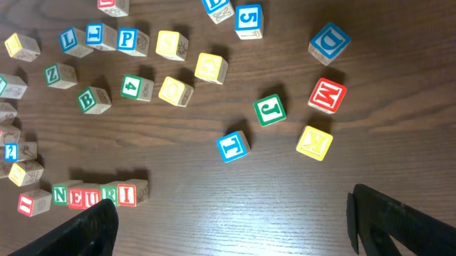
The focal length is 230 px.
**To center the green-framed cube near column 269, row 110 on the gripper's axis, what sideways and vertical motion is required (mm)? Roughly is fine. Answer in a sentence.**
Aligning the claw with the green-framed cube near column 269, row 110 in gripper coordinates takes 49 mm to the right and 21 mm down.

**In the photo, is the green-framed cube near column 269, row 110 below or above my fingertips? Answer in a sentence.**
In the photo, the green-framed cube near column 269, row 110 is above the fingertips.

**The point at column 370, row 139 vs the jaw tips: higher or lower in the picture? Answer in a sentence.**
The point at column 370, row 139 is higher in the picture.

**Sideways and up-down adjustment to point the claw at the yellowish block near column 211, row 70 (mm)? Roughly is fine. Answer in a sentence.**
Before approaching the yellowish block near column 211, row 70, the arm must first move 19 mm to the left and 17 mm up.

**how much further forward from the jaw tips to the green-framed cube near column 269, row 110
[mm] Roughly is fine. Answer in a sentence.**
Only counting the approach direction, the green-framed cube near column 269, row 110 is forward of the fingertip plane by 176 mm.

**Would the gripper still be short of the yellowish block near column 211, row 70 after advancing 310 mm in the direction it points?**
no

